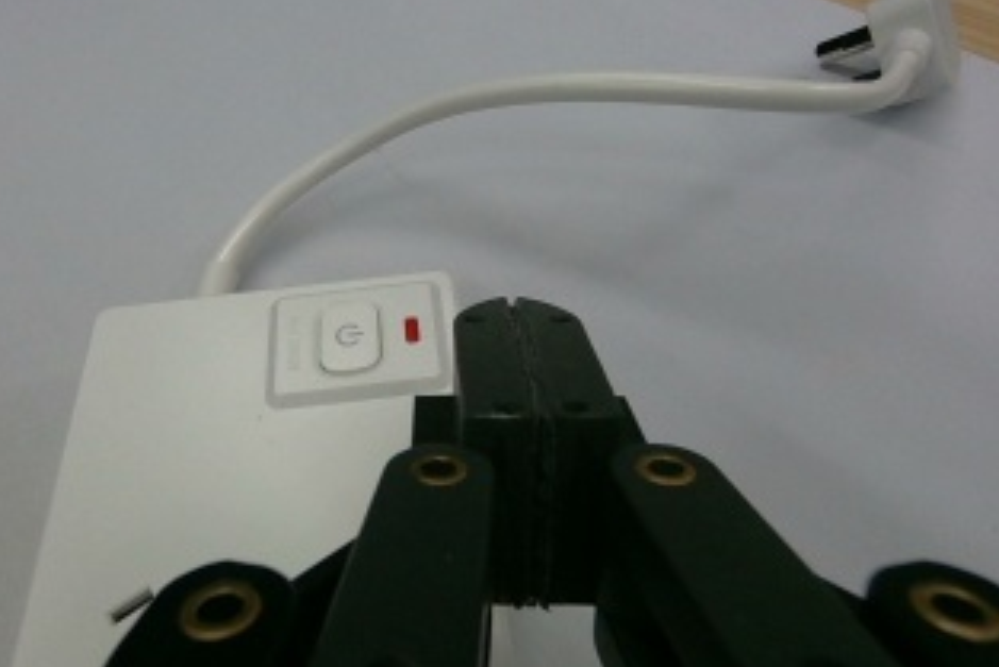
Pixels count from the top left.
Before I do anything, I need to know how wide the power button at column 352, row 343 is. Around 0.013 meters
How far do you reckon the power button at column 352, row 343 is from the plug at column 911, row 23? Around 0.186 meters
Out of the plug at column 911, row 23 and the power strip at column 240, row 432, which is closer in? The power strip
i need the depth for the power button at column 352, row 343 Around 0.149 meters
